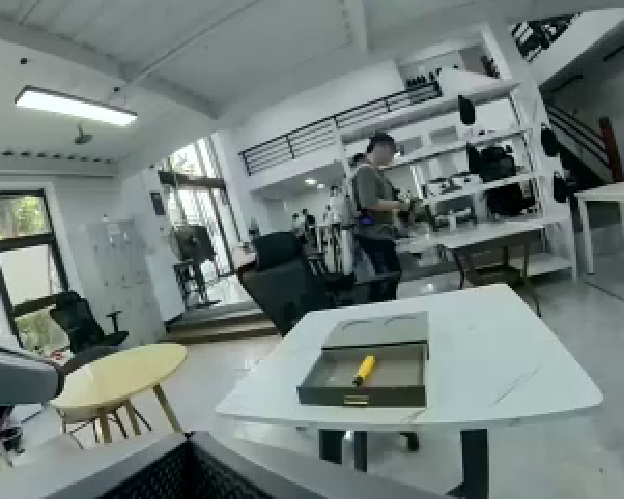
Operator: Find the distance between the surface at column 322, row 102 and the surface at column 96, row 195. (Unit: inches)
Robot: 238.5 in
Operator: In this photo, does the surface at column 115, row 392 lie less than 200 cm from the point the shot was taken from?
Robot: yes
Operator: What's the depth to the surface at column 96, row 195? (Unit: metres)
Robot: 3.759 m
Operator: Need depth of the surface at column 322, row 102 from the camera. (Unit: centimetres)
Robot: 789.6 cm
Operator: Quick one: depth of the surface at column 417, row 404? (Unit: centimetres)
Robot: 51.9 cm
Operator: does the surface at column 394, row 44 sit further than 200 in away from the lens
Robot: no
